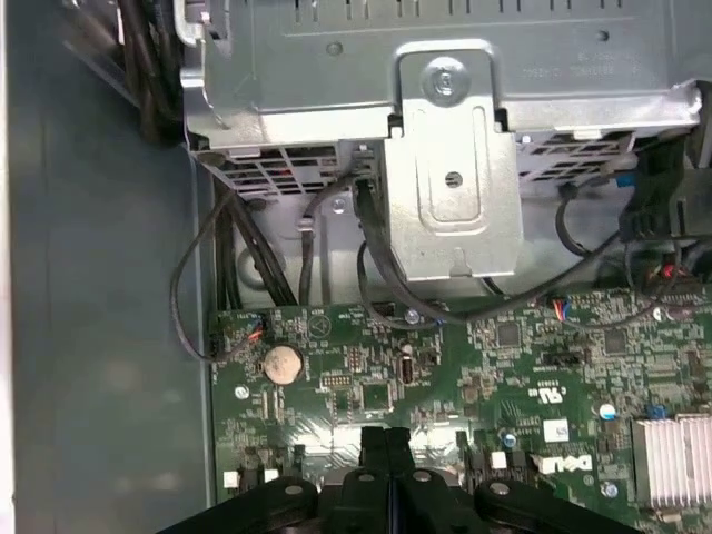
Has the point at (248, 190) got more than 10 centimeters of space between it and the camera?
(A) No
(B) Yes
(B)
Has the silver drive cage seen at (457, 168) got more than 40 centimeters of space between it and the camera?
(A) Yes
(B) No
(B)
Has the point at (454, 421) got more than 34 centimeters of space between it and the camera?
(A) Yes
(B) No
(B)
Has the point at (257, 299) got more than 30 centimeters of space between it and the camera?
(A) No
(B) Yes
(A)
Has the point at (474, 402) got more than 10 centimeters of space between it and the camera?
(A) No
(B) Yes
(B)
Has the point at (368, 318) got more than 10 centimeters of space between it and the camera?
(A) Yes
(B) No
(A)
